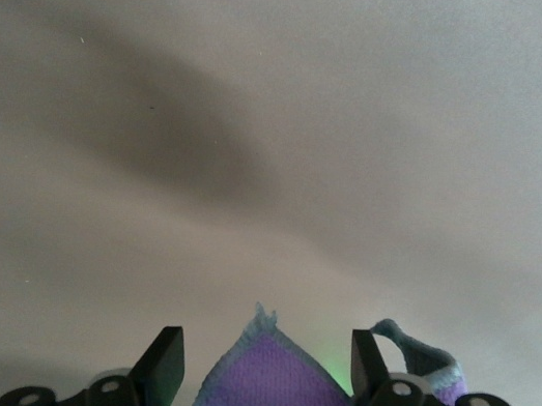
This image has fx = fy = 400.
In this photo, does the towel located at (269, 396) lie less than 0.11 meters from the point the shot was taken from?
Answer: Nope.
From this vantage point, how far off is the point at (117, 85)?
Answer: Approx. 25.4 centimeters.
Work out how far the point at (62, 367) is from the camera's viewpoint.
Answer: Approx. 47.9 centimeters.
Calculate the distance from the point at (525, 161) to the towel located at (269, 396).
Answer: Approx. 31.7 centimeters.
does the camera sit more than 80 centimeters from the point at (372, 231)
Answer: Nope.
